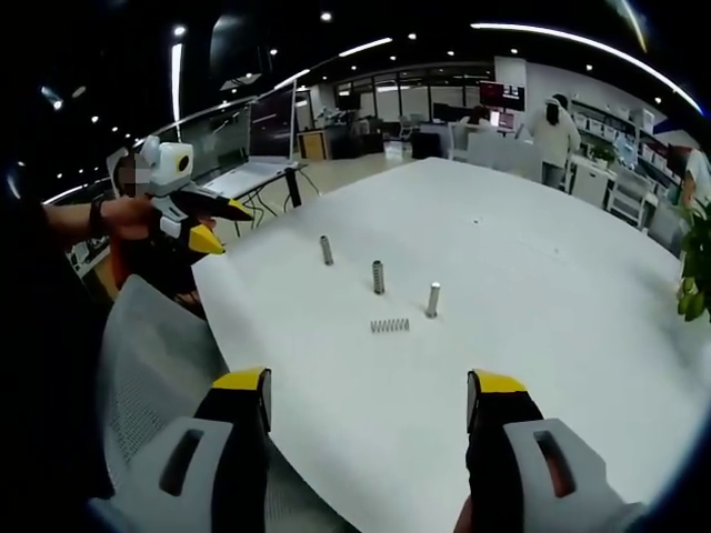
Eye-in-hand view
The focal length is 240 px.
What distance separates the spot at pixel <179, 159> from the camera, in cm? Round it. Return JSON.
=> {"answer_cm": 21}
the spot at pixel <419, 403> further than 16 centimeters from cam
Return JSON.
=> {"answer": true}
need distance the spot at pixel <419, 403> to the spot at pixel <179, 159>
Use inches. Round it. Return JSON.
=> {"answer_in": 16}
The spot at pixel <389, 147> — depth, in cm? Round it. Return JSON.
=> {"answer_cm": 478}
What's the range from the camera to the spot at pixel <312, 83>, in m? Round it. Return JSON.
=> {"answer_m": 4.50}
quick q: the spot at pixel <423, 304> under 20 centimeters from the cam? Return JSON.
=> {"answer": false}
